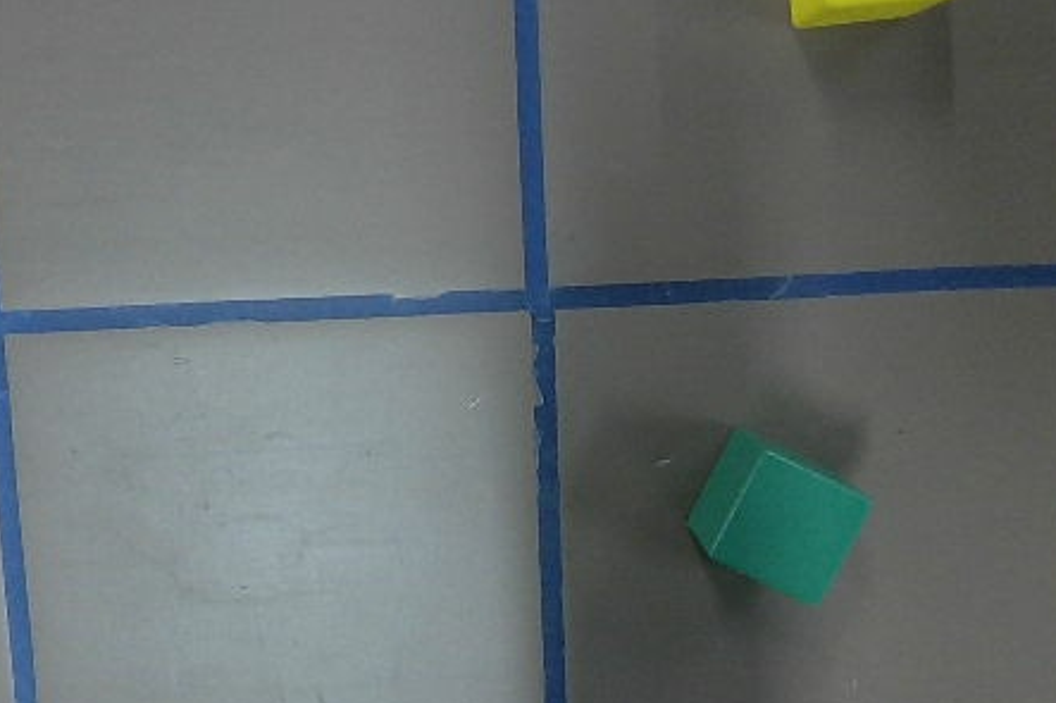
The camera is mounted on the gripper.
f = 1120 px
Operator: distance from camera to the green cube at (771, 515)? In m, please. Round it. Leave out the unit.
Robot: 0.44
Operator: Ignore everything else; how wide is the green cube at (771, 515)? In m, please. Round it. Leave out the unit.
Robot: 0.06
